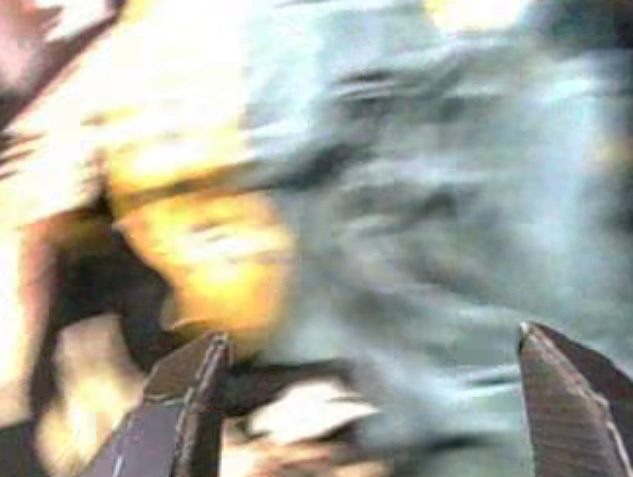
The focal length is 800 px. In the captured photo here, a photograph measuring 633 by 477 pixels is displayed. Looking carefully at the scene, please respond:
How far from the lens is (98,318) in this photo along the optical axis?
23.7 cm

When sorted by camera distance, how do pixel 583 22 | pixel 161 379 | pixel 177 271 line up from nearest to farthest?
pixel 161 379 < pixel 177 271 < pixel 583 22

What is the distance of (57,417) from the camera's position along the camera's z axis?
0.230 metres

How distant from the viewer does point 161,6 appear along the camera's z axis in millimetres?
296

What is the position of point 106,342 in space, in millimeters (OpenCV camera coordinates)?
(-62, 31, 233)

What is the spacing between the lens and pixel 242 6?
0.935ft

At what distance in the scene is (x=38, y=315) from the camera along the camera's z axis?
0.815 ft

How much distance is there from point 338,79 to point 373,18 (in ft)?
0.092

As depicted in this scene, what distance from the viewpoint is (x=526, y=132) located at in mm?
261

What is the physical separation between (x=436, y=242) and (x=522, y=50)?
0.077 metres

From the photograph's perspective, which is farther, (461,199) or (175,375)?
(461,199)

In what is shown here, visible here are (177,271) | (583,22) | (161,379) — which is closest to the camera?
(161,379)

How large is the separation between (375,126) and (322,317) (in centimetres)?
6.4

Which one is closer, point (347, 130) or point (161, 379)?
point (161, 379)

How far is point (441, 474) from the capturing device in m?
0.222

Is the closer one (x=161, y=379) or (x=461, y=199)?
(x=161, y=379)

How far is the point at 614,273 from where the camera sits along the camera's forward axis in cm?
26.2

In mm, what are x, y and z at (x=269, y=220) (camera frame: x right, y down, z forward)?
(-15, -5, 255)

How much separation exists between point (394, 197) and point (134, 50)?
11.0 cm

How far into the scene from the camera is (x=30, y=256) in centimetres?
25.8

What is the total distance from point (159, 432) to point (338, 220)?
0.588 feet

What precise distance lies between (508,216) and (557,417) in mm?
155

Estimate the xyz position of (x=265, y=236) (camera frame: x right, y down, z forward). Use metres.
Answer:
(-0.016, 0.000, 0.252)
